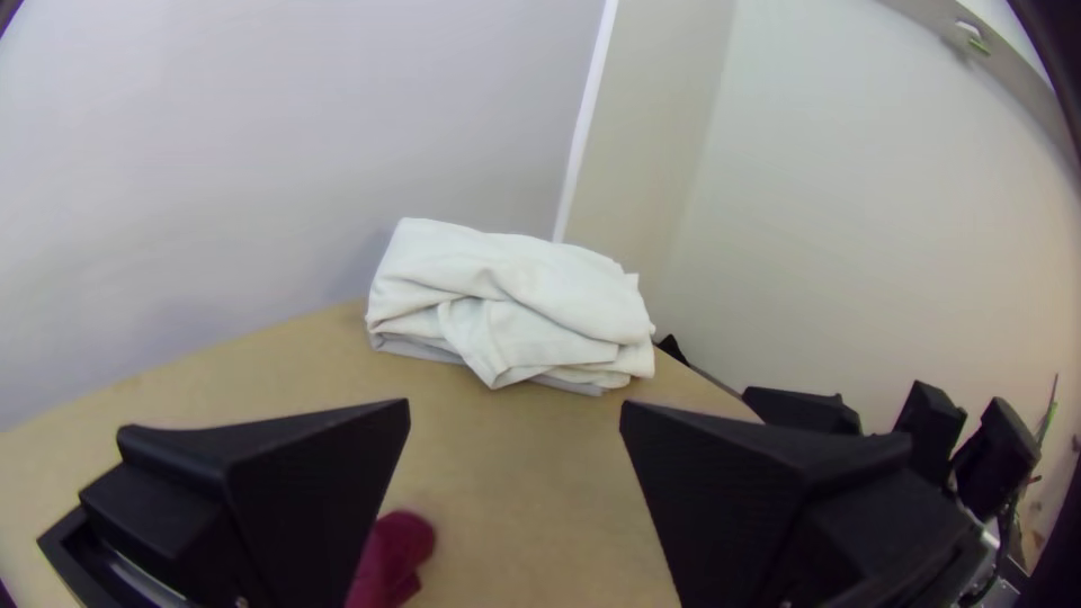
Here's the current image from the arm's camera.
Prompt: Estimate how far from the lens the white cloth is.
Response: about 38.7 cm

Prompt: what is distance between the pink garment at <400, 547> and the white cloth at <516, 304>
Response: about 24.9 cm

Prompt: Quick one: depth of the pink garment?
Response: about 21.4 cm

Prompt: What is the length of the white cloth at its widest or tallest, whichever is longer?
Response: about 28.9 cm

